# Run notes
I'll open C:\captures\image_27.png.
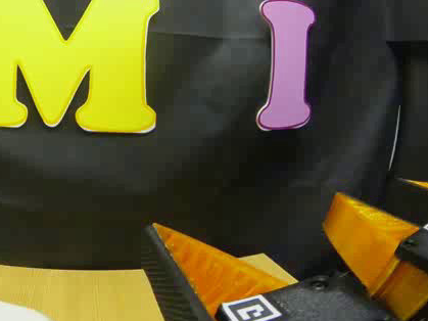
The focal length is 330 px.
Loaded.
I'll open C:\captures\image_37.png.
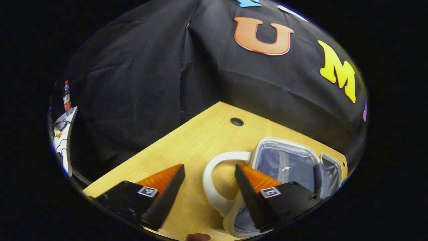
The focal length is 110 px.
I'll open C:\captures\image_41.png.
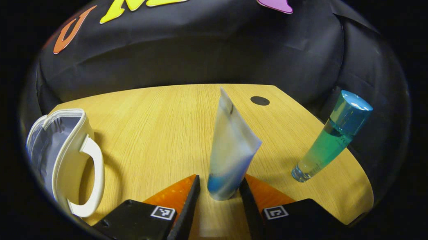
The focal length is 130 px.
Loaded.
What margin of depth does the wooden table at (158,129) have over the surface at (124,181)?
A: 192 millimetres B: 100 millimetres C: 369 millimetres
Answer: B
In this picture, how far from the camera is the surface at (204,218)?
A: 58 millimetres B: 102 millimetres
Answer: B
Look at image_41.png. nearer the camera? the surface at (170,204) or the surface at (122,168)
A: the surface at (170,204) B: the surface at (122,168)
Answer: A
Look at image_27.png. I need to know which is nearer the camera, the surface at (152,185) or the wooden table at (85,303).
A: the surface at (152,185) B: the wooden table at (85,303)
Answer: B
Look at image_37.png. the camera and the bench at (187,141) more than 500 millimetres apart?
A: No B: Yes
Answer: A
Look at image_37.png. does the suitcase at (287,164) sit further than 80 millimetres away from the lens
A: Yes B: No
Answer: A
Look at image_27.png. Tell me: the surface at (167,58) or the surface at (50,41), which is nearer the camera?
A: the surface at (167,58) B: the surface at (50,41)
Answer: B
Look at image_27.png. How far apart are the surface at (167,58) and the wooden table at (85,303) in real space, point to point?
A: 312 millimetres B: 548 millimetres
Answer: B
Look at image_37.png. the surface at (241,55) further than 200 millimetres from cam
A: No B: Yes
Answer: B
